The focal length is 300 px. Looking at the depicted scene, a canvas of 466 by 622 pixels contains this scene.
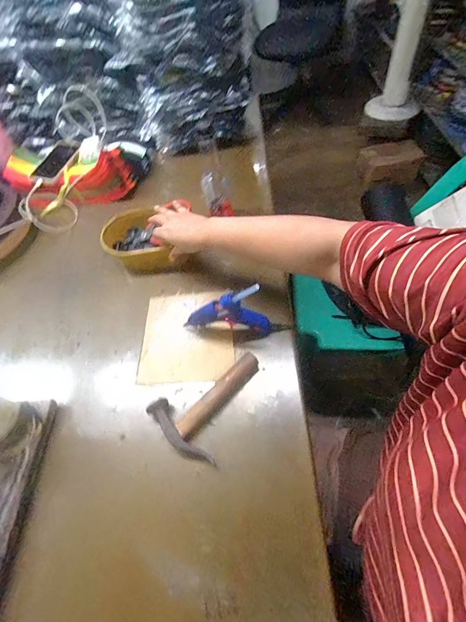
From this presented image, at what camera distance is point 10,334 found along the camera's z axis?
56.2 centimetres

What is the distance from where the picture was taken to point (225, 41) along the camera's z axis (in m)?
0.683

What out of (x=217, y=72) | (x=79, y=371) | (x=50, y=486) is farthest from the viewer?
(x=217, y=72)

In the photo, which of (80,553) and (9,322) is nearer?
(80,553)

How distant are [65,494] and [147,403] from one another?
150mm

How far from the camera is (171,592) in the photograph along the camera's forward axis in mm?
341

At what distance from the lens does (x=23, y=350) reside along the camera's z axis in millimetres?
540

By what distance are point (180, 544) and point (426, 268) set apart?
0.410 meters

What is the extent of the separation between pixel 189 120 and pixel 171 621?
0.926 m

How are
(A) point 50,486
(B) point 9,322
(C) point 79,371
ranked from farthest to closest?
(B) point 9,322 → (C) point 79,371 → (A) point 50,486

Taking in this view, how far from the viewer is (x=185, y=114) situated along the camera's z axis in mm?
746

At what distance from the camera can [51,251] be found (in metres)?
0.674

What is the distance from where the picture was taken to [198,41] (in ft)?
2.092

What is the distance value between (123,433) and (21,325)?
0.319 metres

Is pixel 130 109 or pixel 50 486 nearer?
pixel 50 486

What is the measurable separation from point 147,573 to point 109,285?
0.471m

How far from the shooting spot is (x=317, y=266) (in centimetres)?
39.5

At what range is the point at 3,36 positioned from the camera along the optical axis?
635 millimetres

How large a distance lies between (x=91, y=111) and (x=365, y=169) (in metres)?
1.573

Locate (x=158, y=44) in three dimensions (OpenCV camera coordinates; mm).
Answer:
(-154, -549, 619)

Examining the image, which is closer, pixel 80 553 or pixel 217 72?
pixel 80 553

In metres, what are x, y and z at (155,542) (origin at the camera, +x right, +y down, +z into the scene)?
(-0.095, 0.284, 0.368)

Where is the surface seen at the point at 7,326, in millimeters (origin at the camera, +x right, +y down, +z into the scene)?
(-431, 29, 575)
